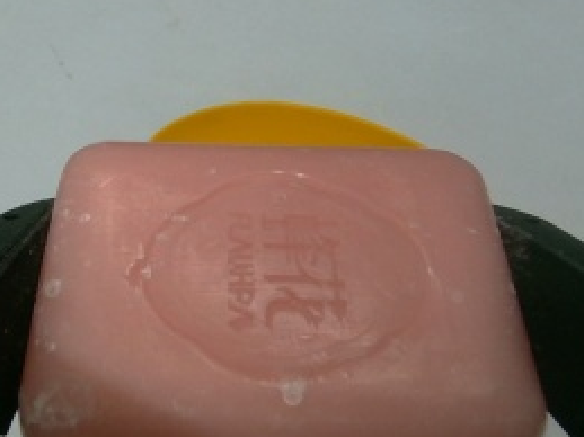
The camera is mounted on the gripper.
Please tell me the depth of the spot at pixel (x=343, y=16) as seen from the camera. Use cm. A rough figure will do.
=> 28
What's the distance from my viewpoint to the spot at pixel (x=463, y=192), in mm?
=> 88
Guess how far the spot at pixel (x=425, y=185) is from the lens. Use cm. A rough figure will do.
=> 9
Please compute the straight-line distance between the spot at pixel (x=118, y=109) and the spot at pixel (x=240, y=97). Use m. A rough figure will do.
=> 0.07
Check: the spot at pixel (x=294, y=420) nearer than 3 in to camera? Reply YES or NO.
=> YES.
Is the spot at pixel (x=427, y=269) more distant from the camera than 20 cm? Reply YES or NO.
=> NO.
